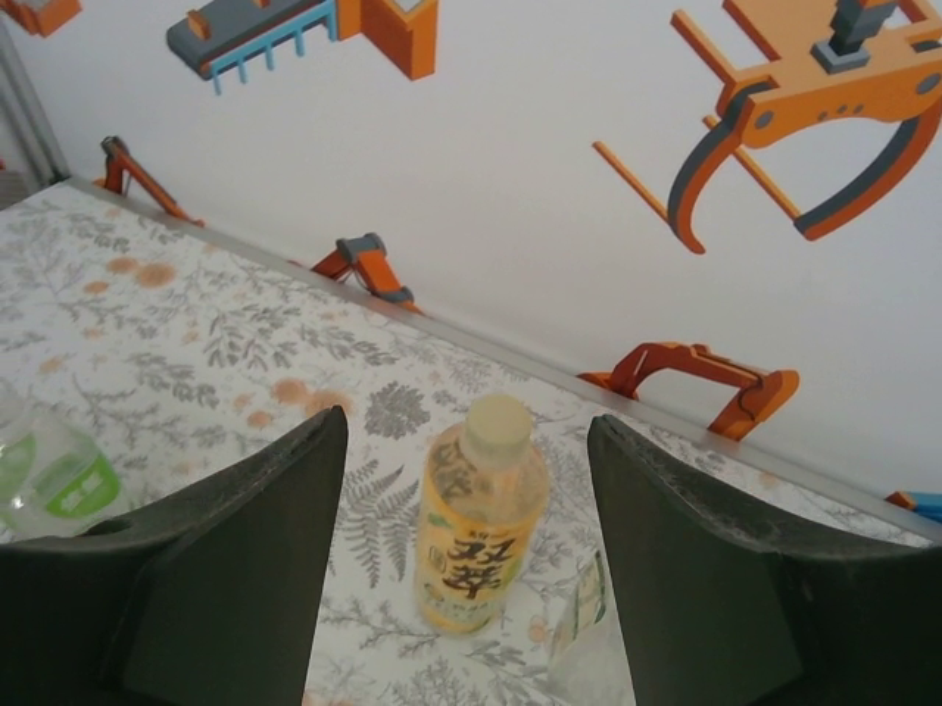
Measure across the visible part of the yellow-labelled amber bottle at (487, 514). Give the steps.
True size ≈ 5.7 cm
Endpoints: (421, 506), (537, 521)
Apparent size = sqrt((537 - 421)^2 + (521 - 506)^2) = 117 px
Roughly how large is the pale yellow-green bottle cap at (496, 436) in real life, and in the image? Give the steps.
True size ≈ 3.2 cm
Endpoints: (496, 394), (496, 466)
Apparent size = 466 - 394 = 72 px
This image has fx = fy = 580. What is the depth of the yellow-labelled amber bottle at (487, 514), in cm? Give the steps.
Depth = focal length * true size / apparent size = 580 * 5.7 / 117 = 28.3 cm
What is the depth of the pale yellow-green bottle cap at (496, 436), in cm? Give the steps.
Depth = focal length * true size / apparent size = 580 * 3.2 / 72 = 25.8 cm
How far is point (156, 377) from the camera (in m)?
0.516
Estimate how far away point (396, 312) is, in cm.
61.6
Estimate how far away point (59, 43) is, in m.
0.614
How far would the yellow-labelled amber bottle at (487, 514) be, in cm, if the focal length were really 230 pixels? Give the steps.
Depth = focal length * true size / apparent size = 230 * 5.7 / 117 = 11.2 cm
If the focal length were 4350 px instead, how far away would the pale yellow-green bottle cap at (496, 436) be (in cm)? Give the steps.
Depth = focal length * true size / apparent size = 4350 * 3.2 / 72 = 193.3 cm
